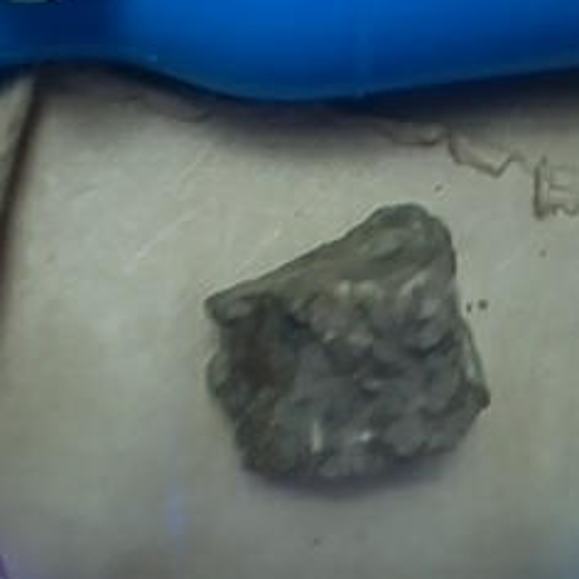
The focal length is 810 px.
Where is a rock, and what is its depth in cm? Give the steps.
Location: (347, 366)
Edges: (311, 254), (380, 469)
Span in the image = √((380 - 311)² + (469 - 254)²) = 226 px
Physical span ≈ 2.8 cm
Depth = focal length · physical span / span in the image = 810 · 2.8 / 226 = 10.0 cm
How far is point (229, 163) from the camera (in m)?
0.120
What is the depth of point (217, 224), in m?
0.120
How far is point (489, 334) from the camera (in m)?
0.121
